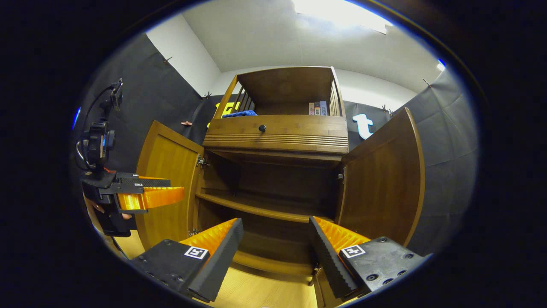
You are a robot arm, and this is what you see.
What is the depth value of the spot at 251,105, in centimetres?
approximately 104.6 cm
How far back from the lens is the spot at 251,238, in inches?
approximately 28.2 in
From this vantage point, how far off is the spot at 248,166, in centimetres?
approximately 87.9 cm
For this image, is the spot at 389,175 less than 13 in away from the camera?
yes
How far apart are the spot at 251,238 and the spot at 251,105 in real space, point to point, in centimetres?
approximately 112.6 cm
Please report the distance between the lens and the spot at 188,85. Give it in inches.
approximately 40.0 in
